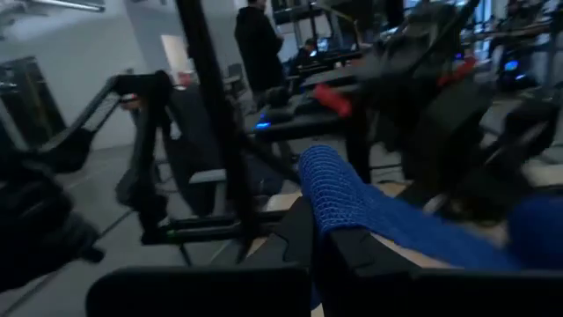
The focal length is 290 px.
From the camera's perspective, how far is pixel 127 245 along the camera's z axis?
2206 millimetres

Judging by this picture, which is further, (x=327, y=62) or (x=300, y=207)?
(x=327, y=62)

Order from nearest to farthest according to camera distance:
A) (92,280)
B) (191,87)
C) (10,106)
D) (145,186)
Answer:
1. (145,186)
2. (191,87)
3. (92,280)
4. (10,106)

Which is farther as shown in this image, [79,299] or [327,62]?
[327,62]

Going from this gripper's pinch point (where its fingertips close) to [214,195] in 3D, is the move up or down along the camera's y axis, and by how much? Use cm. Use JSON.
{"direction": "down", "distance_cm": 16.8}

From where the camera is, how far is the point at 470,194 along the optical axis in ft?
0.83

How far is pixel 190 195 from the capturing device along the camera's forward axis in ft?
4.83

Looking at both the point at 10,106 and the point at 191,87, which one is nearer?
the point at 191,87

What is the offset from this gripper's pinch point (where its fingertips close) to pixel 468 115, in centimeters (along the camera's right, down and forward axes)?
(15.0, -5.7, 13.6)

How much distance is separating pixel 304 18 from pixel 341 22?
1.39 metres

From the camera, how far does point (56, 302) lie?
1767 millimetres

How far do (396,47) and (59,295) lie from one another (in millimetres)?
2408

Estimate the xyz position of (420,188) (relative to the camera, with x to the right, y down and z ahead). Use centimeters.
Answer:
(13.4, 2.8, 27.7)

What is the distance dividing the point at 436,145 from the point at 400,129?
2.08 inches

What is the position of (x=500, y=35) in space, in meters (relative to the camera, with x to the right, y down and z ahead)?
(3.296, -1.881, 4.274)

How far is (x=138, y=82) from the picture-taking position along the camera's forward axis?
0.62 m

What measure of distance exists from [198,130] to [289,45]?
3996 mm

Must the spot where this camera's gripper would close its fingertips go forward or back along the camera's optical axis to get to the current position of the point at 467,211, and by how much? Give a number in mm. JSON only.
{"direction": "forward", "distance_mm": 162}

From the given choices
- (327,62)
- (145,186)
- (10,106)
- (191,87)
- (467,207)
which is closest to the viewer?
(467,207)

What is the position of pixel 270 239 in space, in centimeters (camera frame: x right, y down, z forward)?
(-0.3, 2.0, 7.1)

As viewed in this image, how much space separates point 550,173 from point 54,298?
2.50 meters

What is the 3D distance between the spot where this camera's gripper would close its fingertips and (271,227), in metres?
0.52

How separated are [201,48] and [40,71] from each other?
582.0 cm

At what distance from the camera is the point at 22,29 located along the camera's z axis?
14.689 feet

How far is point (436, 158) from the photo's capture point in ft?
0.89

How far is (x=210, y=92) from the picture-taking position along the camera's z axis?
0.51 meters

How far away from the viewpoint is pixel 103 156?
5288 mm
